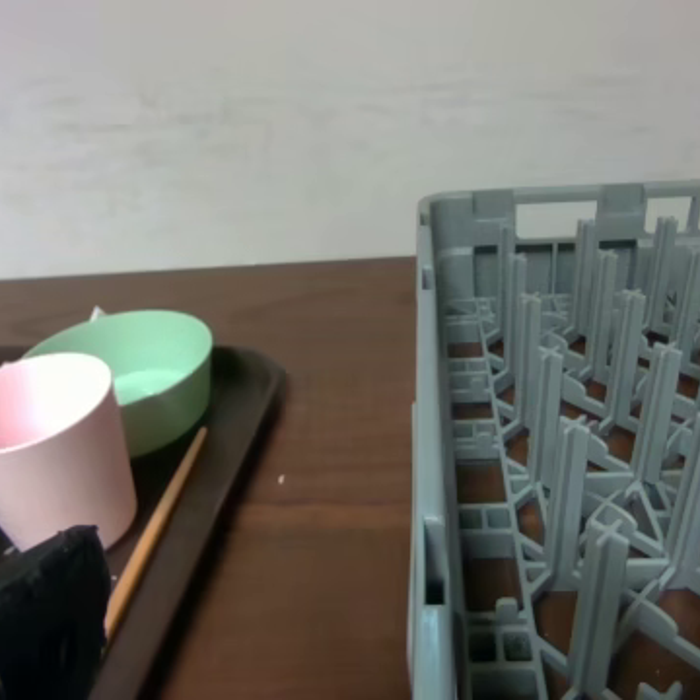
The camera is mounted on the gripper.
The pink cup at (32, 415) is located 287 mm from the end effector's fingertips.
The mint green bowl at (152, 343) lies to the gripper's left.
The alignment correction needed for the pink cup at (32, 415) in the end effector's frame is 188 mm left and 90 mm down.
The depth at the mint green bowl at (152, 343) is 435 mm.
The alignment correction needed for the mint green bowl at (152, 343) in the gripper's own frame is 176 mm left and 107 mm down.
